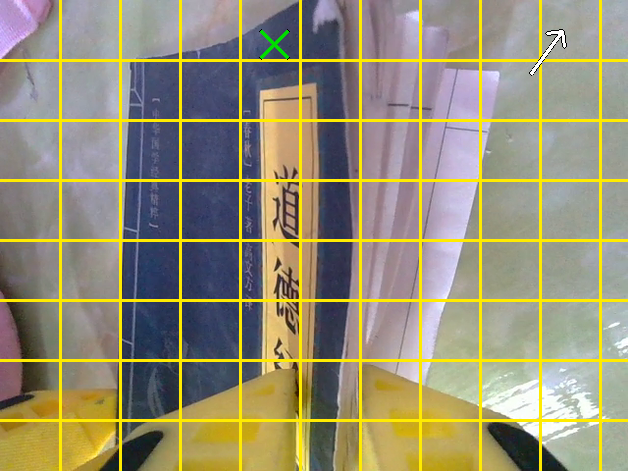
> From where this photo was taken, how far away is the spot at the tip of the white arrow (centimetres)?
About 9.7 cm.
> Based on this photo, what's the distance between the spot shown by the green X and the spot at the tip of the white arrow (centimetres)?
7.4 cm
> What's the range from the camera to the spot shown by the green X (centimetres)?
Estimated at 9.9 cm.
